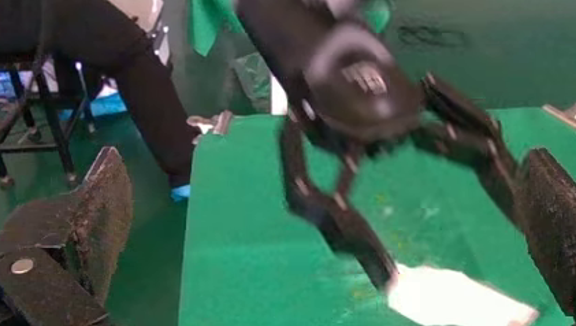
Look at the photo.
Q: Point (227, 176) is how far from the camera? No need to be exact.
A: Point (227, 176) appears at a camera distance of 81 cm.
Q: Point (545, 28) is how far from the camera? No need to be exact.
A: Point (545, 28) appears at a camera distance of 264 cm.
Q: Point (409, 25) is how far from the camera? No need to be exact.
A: Point (409, 25) appears at a camera distance of 269 cm.
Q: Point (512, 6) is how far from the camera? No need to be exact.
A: Point (512, 6) appears at a camera distance of 282 cm.
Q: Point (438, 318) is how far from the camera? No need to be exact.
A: Point (438, 318) appears at a camera distance of 63 cm.
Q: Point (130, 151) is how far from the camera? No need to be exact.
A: Point (130, 151) appears at a camera distance of 204 cm.
